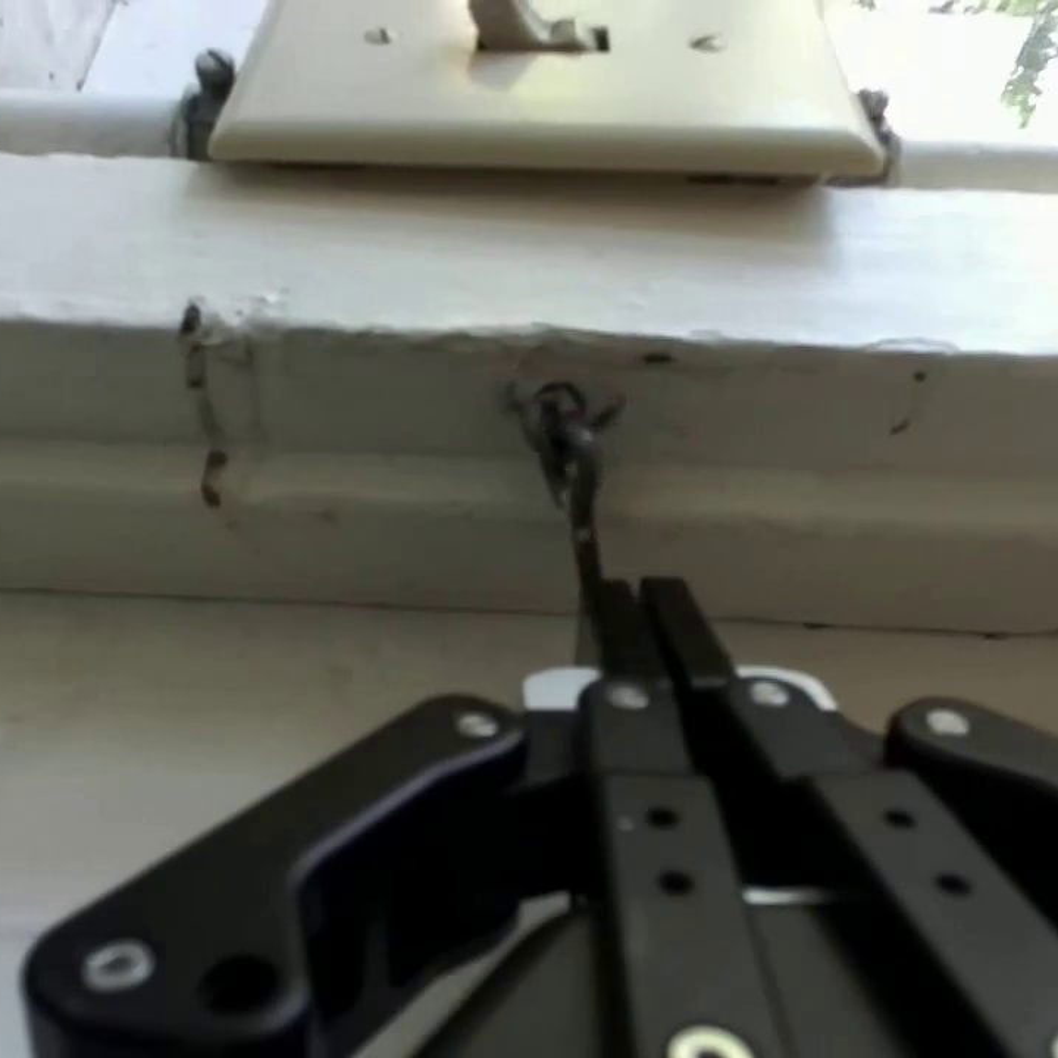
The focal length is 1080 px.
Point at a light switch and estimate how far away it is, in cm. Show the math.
Position in the image: (709, 90)
Edges: (235, 88), (850, 88)
Size in pixels = 850 - 235 = 615 px
Physical size ≈ 10.7 cm
Depth = focal length × physical size / size in pixels = 1080 × 10.7 / 615 = 18.8 cm
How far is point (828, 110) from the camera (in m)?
0.182
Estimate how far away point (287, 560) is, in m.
0.198
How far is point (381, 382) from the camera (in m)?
0.174
